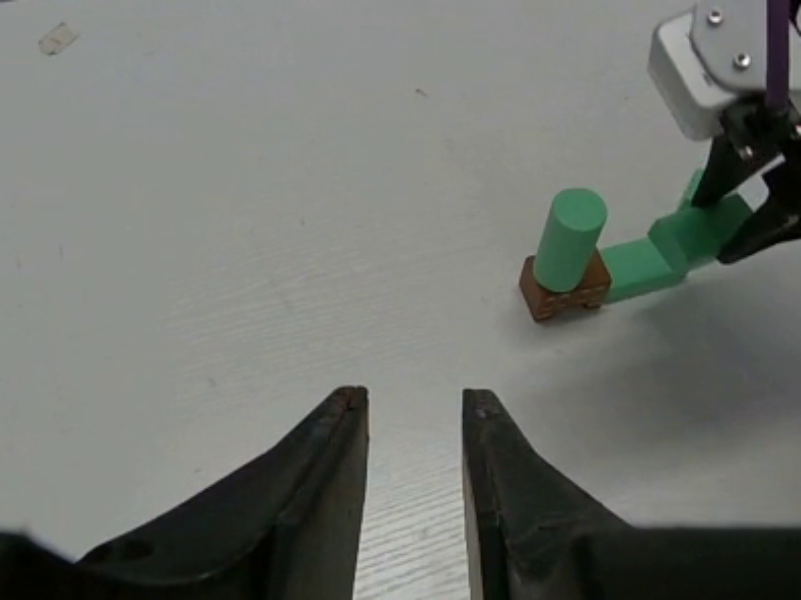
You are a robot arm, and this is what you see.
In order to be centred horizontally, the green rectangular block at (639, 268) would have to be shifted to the left.
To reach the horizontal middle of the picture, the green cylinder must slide left.
